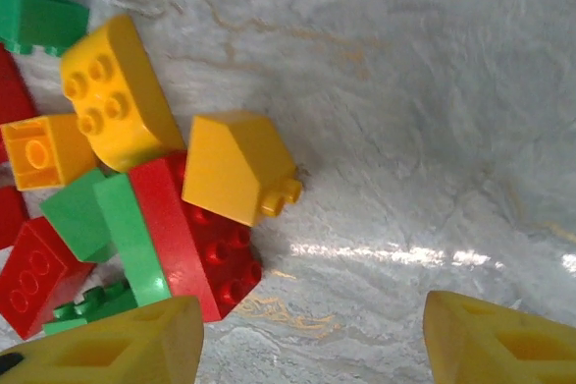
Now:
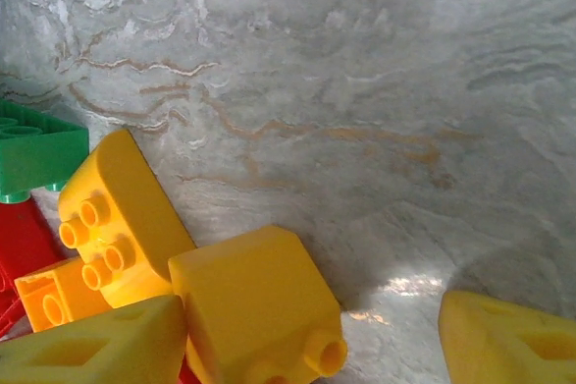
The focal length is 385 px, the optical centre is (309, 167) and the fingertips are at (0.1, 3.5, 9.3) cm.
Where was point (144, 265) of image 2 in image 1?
[136, 118]
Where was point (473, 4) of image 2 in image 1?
out of view
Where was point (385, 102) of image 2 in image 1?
[334, 15]
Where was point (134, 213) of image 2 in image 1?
[132, 77]
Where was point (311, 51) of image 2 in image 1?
out of view
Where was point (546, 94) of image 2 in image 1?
[430, 22]
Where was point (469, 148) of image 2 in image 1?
[382, 53]
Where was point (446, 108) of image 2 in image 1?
[372, 24]
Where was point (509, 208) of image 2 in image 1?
[400, 95]
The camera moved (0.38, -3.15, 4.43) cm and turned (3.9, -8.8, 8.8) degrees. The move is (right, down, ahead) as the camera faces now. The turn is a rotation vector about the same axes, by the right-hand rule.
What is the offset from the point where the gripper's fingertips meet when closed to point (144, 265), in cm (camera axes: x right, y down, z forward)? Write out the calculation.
Match in image 1: (136, 118)
Lens distortion: small
Without the rotation = (136, 118) rotated by (-3.9, 8.8, -8.8) degrees = (200, 167)
Parallax in y = 167 - 265 = -98 px
Pixels from centre = 167 - 167 = 0 px
Depth = (focal length · move down - pixels from centre · move ahead) / parallax = (385 · (-3.15) - 0 · 4.43) / (-98) = (-1212.75 - 0) / (-98) = -1212.75 / (-98) = 12.4 cm
Right of the camera = (x - centre x) · depth / focal length = (144 - 309) · 12.4 / 385 = -5.3 cm
Down from the camera = (y - centre y) · depth / focal length = (265 - 167) · 12.4 / 385 = 3.2 cm
Offset = (right, down, depth) - fingertips = (-5.3, 3.2, 12.4) - (0.1, 3.5, 9.3) = (-5.4, -0.3, 3.1) cm
Between the fingers? no
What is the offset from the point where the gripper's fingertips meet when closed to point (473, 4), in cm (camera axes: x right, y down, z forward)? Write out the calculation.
Match in image 1: out of view, so can't triangulate
Depth ≈ 7.9 cm
Right of the camera = (x - centre x) · depth / focal length = (473 - 309) · 7.9 / 385 = 3.4 cm
Down from the camera = (y - centre y) · depth / focal length = (4 - 167) · 7.9 / 385 = -3.3 cm
Offset = (right, down, depth) - fingertips = (3.4, -3.3, 7.9) - (0.1, 3.5, 9.3) = (3.3, -6.8, -1.4) cm
Between the fingers? no
